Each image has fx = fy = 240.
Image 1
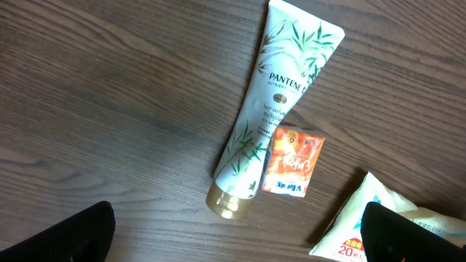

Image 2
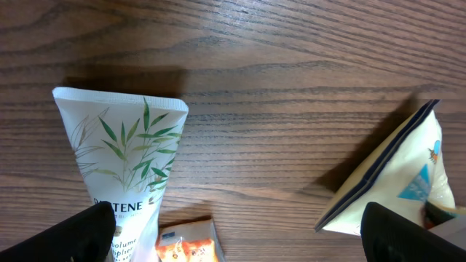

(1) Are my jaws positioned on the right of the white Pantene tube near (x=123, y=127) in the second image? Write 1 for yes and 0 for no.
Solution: 1
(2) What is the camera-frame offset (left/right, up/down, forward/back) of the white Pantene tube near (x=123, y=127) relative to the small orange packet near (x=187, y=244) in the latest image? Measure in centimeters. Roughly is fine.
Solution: Left by 2 centimetres; up by 10 centimetres; back by 6 centimetres
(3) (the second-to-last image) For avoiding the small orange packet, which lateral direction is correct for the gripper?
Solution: Left
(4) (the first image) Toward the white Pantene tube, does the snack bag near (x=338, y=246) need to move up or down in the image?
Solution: Up
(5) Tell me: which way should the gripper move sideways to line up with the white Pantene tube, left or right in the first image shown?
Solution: Right
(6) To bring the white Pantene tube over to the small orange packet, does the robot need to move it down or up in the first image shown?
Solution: Down
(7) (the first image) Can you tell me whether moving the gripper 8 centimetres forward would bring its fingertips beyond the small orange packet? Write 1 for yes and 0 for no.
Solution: 0
